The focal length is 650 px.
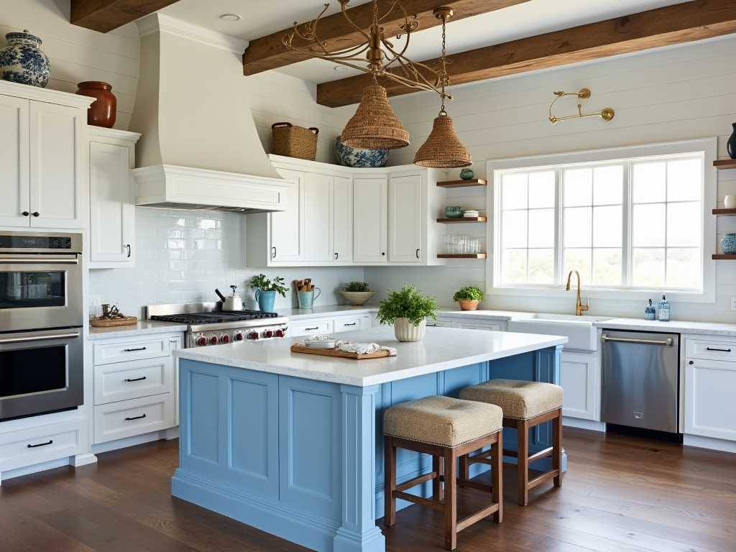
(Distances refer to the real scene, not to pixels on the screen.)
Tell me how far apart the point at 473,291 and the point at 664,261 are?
1.74m

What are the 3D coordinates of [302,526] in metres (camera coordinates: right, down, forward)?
(-0.31, 1.21, 3.14)

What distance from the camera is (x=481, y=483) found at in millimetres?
3877

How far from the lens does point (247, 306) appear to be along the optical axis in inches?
243

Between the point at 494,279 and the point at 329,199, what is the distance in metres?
1.83

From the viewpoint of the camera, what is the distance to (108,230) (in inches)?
188

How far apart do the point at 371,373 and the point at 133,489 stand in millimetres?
1911

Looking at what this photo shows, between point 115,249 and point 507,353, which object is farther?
point 115,249

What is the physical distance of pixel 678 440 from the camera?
495 cm

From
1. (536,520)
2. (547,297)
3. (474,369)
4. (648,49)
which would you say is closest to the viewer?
(536,520)

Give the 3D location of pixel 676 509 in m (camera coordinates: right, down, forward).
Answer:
(1.70, 1.28, 3.58)

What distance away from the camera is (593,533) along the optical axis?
326 cm

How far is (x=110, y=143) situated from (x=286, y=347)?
7.33 feet

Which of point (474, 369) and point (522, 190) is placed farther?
point (522, 190)

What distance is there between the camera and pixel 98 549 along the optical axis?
3.08 m

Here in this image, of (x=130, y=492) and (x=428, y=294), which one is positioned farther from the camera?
(x=428, y=294)

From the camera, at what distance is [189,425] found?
12.2ft

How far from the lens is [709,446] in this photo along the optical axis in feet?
15.7

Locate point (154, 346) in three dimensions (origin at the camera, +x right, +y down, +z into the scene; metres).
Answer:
(-1.57, 0.52, 4.79)

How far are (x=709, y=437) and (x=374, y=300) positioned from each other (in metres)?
3.71

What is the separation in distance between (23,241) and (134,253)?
0.95m

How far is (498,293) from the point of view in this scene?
253 inches

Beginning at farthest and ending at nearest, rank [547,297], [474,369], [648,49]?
[547,297] > [648,49] > [474,369]
